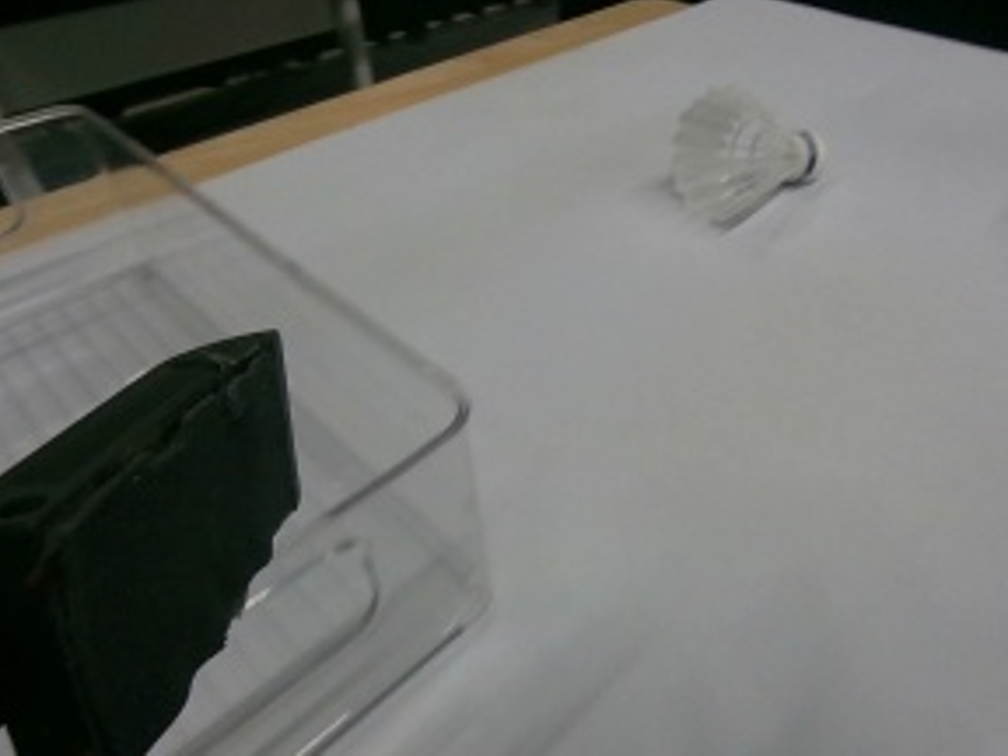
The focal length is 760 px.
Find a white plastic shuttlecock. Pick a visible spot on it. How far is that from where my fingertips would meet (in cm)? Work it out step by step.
Where the fingertips would meet: pixel (660, 386), depth ≈ 11.4 cm
White plastic shuttlecock: pixel (740, 155), depth ≈ 38.2 cm
Forward = object depth - fingertip depth = 38.2 - 11.4 = 26.8 cm
Right of the fingertips ≈ 6.3 cm
Down from the fingertips ≈ -9.8 cm
Straight-line distance = √(forward² + right² + down²) = √(26.8² + 6.3² + (-9.8)²) = 29.2 cm
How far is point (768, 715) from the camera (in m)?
0.193
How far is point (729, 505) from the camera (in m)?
0.244
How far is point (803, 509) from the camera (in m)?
0.244
